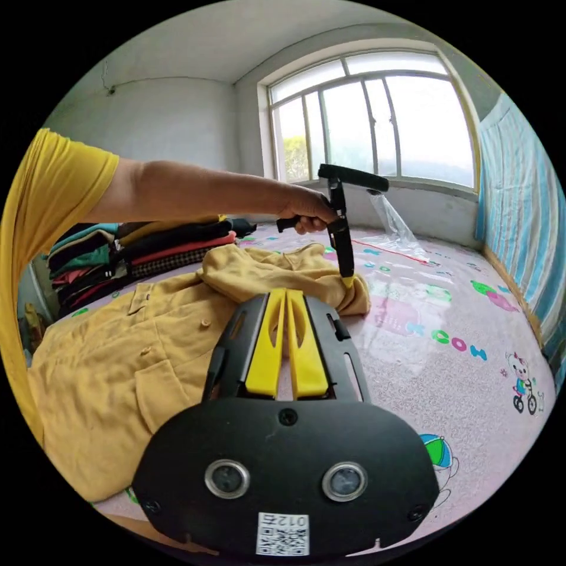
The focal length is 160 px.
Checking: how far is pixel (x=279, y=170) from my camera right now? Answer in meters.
Estimated at 2.736m.
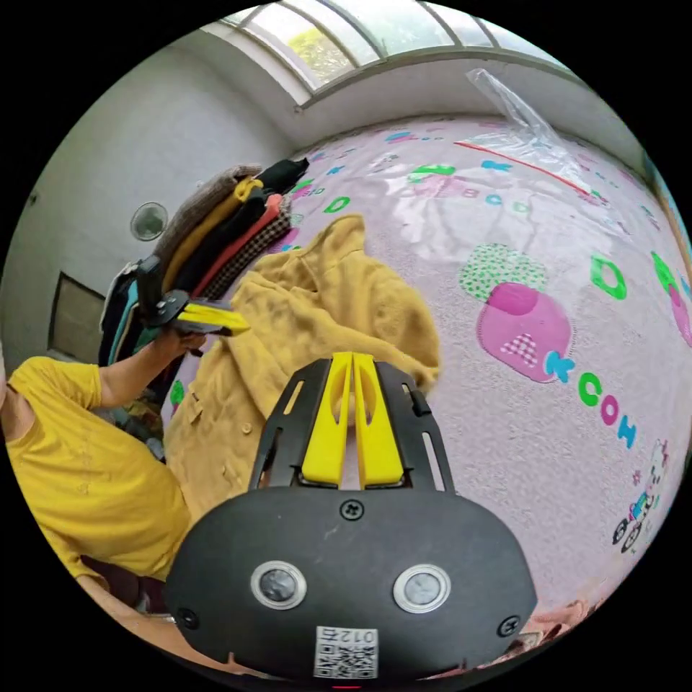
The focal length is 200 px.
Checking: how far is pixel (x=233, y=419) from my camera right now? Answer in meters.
Estimated at 0.410m.
